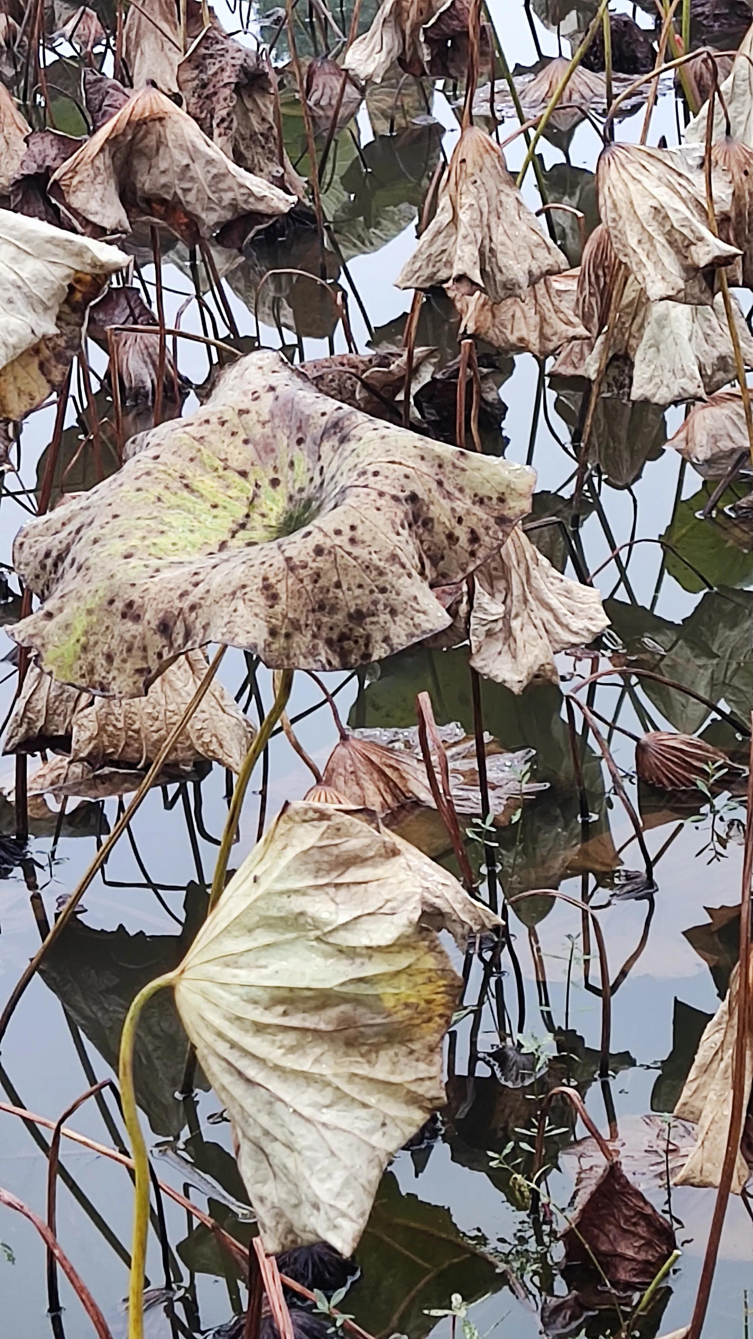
If I drew a straight line from the drooping lotus leaf at (263, 536) to the dried lotus leaf at (324, 1015), how long would it be? No need to be exact. Answer in a sentence. The distance is about 0.4 meters.
From the image, estimate how long the dried lotus leaf at (324, 1015) really is. No need to be exact. Tell me briefly. Maybe 0.3 meters.
What's the end-to-end length of the drooping lotus leaf at (263, 536)? No need to be exact. Answer in a sentence. I'd put the drooping lotus leaf at (263, 536) at 0.4 meters.
what is distance of the dried lotus leaf at (324, 1015) to the camera
No need to be exact. Tell me briefly. Around 1.7 meters.
